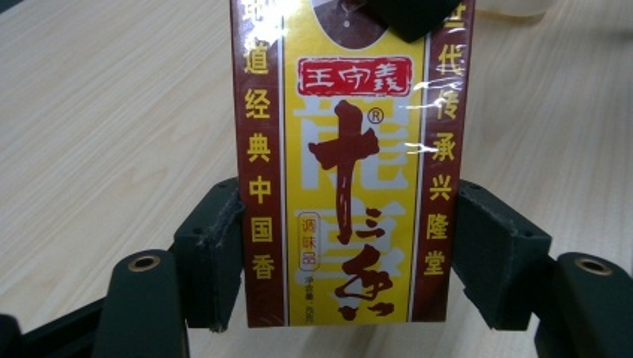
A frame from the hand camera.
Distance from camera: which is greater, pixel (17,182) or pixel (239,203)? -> pixel (17,182)
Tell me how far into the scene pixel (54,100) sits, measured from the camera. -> 10.2 inches
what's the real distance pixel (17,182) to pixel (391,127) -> 10.2 inches
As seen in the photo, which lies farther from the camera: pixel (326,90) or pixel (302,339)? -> pixel (302,339)
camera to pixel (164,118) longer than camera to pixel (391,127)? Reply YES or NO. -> YES
